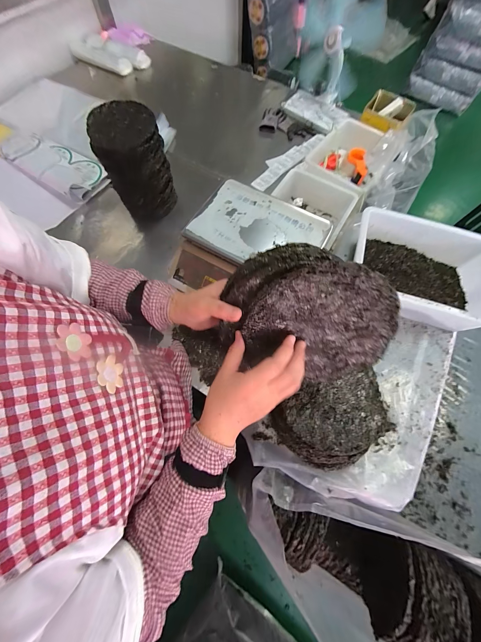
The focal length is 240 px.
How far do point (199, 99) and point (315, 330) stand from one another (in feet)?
5.170

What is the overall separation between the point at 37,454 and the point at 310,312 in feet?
0.969

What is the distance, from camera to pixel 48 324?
0.232m

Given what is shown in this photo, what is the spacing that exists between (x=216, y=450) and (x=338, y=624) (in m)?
0.514

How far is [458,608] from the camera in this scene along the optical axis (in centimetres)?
45.3

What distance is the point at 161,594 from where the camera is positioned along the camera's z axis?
269 millimetres

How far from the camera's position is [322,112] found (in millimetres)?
1210

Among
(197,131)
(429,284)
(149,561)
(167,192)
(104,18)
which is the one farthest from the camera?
(104,18)

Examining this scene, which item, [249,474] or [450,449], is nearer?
[450,449]

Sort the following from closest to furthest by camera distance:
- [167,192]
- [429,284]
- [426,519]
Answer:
[426,519], [429,284], [167,192]

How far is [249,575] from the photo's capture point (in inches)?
42.04

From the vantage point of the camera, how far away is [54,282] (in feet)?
0.954

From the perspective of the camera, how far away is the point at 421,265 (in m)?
0.686

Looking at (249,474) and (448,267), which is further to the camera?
(249,474)

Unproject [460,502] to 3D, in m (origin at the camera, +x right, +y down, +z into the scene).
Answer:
(0.528, 0.437, 0.578)

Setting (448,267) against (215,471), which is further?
(448,267)

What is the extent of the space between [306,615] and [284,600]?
2.904 feet

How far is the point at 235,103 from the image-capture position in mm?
1281

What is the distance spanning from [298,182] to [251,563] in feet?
5.388

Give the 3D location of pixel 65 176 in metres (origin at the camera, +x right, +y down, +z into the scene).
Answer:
(-0.699, -0.579, 0.961)

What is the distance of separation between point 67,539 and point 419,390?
2.288 feet

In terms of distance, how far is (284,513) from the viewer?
50.8cm

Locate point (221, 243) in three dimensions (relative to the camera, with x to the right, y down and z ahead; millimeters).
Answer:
(-46, -187, 583)
